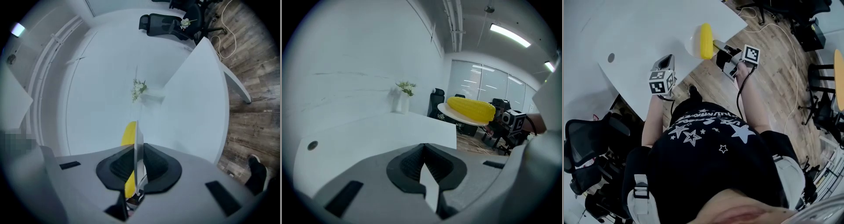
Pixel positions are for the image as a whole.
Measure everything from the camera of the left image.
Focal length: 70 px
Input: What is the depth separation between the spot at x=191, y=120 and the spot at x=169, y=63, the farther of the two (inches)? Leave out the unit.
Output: 19.3
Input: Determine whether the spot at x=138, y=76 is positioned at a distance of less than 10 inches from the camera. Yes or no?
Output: no
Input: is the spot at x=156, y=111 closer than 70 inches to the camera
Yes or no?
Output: yes
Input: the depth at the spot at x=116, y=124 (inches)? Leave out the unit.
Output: 28.1
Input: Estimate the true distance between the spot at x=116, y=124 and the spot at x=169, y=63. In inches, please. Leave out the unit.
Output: 39.6
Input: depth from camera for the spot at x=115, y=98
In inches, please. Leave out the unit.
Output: 28.4
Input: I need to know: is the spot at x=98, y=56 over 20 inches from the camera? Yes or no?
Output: yes
